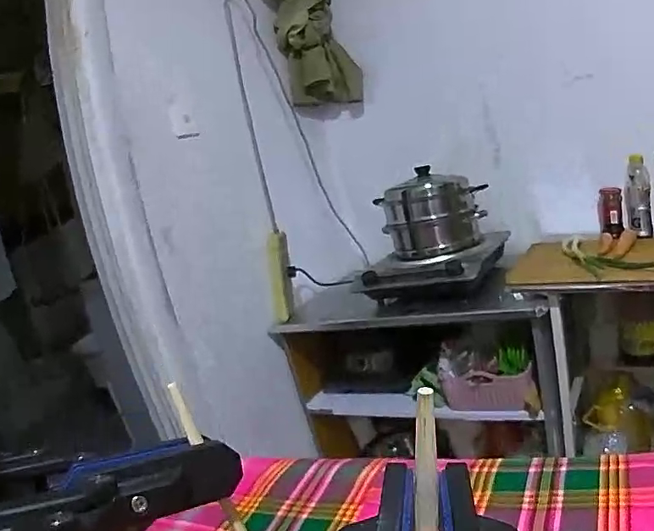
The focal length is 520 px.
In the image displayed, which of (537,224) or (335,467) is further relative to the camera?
(537,224)

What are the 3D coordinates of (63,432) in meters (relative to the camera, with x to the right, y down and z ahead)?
(-1.627, 0.910, 2.736)

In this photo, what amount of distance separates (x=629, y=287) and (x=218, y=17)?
123.8 centimetres

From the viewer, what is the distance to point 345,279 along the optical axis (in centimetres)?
162.7

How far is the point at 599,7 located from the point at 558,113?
1.117ft

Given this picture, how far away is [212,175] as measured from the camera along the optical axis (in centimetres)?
129.6

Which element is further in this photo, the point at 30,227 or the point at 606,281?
the point at 30,227

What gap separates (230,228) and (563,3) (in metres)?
1.08

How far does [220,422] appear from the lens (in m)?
1.25

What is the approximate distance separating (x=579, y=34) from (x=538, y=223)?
0.57 m

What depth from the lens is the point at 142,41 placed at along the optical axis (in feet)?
3.74

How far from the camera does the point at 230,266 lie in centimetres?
131.4

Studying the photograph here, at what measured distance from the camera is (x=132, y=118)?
3.707 feet

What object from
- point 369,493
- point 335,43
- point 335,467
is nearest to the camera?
point 369,493

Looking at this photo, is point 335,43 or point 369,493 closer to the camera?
point 369,493

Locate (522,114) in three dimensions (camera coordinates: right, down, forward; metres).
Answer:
(0.529, -0.442, 1.359)

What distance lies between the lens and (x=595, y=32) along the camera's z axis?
1.18 m

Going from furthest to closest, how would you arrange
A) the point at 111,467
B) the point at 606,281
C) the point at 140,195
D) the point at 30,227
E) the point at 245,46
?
the point at 30,227 > the point at 245,46 > the point at 140,195 > the point at 606,281 > the point at 111,467

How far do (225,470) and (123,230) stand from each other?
1.11m

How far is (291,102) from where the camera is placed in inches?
62.39

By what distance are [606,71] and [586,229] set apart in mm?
459

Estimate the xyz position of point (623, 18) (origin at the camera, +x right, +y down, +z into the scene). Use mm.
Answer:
(744, -706, 1127)

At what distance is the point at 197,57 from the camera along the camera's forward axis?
1272mm
